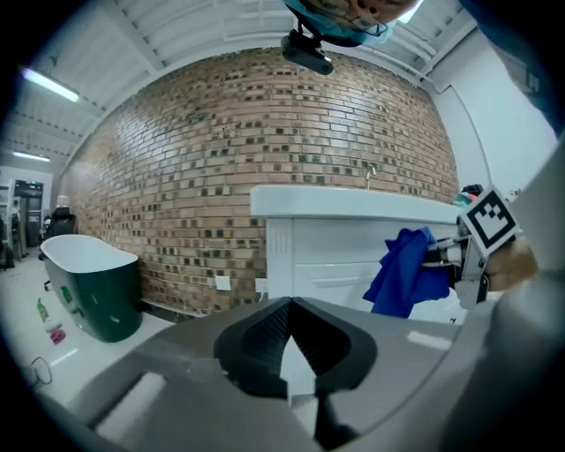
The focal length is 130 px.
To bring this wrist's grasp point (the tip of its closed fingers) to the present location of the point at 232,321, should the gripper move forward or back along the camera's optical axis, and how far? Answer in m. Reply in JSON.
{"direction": "back", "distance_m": 0.046}

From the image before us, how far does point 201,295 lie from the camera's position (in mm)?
671

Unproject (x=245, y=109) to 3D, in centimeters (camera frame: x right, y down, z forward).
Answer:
(-24.9, -76.8, 66.1)

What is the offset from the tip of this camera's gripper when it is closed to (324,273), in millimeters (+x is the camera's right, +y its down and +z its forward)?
(72, 34, 148)

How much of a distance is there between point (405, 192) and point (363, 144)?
0.456 m

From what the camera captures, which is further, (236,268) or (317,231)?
(236,268)

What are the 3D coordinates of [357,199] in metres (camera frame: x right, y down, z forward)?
(0.126, -0.055, 0.214)

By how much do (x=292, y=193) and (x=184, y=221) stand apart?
0.742 m

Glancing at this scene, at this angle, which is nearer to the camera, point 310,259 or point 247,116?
point 310,259

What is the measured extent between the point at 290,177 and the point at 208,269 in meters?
0.686

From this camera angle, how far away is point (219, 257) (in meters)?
0.675

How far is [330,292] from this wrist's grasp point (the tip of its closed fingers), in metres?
0.196

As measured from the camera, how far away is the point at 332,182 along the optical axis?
0.708 m

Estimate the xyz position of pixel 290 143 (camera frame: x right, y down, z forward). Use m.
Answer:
(0.029, -0.500, 0.687)

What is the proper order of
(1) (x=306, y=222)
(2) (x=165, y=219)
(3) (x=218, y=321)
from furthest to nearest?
(2) (x=165, y=219)
(1) (x=306, y=222)
(3) (x=218, y=321)

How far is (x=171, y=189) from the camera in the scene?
0.644 m

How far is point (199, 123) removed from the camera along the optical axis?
2.104 feet

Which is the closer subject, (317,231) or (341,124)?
(317,231)

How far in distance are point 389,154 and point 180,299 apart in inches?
68.11

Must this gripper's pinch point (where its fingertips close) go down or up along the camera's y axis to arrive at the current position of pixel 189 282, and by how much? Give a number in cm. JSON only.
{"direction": "down", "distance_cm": 25.6}

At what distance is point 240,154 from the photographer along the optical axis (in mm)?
670

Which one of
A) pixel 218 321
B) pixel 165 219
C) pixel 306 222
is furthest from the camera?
pixel 165 219

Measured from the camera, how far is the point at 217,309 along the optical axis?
0.678 metres

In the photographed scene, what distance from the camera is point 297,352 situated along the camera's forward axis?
0.837ft

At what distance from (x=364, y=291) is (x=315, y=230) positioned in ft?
0.637

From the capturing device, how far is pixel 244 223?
681mm

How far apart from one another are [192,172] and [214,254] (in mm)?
496
